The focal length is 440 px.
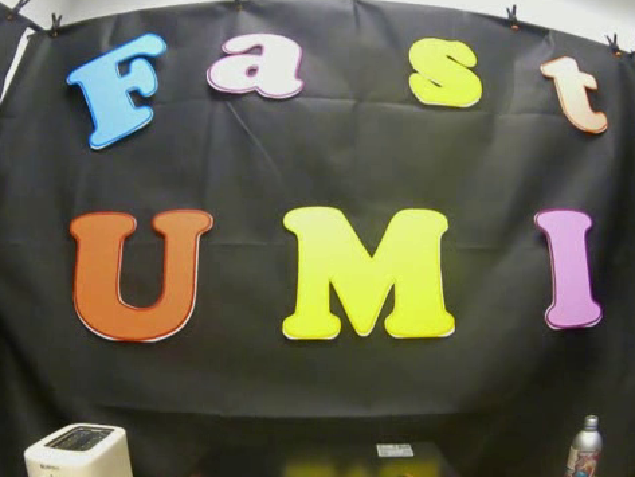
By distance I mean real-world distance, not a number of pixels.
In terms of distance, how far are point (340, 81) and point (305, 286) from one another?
0.556 m

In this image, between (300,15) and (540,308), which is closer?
(540,308)

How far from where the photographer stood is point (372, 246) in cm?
88.0

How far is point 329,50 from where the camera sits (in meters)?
0.980

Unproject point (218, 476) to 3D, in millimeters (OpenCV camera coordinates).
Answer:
(-115, 307, 412)

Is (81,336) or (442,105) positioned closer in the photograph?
(81,336)

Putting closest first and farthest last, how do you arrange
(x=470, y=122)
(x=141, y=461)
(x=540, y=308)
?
(x=141, y=461), (x=540, y=308), (x=470, y=122)

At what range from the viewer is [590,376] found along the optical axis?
0.813 meters

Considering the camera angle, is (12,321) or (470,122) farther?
(470,122)

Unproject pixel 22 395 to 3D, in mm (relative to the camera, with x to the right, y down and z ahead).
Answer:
(-681, 379, 747)

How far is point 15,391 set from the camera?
0.745 m

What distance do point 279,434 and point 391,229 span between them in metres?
0.531

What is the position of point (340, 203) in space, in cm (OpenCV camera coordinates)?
(4.8, -8.5, 90.0)

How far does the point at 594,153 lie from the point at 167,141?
104.3 centimetres

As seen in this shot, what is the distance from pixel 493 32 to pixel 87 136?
1109 millimetres

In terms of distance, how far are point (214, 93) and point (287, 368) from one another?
71.8 cm

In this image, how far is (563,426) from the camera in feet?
2.574

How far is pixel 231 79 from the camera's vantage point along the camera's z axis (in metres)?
0.950

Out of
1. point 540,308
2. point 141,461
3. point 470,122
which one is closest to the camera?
point 141,461

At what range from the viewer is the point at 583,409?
795 millimetres

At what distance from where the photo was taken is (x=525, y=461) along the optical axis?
0.764 m

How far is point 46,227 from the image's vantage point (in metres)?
0.831

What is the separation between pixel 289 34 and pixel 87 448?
1104 mm
